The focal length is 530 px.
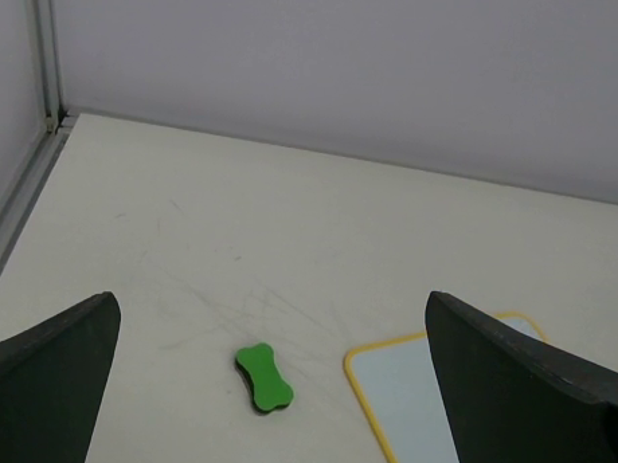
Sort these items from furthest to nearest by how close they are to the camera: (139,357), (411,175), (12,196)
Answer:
(411,175)
(12,196)
(139,357)

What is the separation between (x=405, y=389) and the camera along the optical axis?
0.553 metres

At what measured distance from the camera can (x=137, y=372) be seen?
1.637 feet

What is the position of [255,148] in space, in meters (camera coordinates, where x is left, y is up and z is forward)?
(0.081, 0.126, 0.790)

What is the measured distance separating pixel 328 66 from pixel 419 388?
47.8 centimetres

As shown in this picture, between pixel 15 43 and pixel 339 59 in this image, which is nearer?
pixel 15 43

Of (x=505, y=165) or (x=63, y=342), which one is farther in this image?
(x=505, y=165)

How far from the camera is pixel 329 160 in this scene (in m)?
0.806

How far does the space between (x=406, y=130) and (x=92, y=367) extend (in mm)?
787

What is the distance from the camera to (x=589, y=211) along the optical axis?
0.841 meters

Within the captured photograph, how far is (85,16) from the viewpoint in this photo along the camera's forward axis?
733 millimetres

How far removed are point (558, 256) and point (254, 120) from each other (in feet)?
1.630

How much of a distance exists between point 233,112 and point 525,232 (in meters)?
0.480

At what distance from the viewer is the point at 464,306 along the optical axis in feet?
0.424

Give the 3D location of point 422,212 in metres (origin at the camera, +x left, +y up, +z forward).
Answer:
(-0.160, 0.027, 0.757)

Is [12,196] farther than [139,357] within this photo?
Yes

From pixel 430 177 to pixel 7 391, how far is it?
78.2 centimetres

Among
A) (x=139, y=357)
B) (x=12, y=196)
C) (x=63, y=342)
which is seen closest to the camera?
(x=63, y=342)

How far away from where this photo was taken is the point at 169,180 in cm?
70.2

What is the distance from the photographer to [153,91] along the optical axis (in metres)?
0.817

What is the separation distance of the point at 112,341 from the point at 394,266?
0.556 metres

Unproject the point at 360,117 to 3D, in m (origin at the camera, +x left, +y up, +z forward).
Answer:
(-0.081, 0.182, 0.843)

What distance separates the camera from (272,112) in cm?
83.8
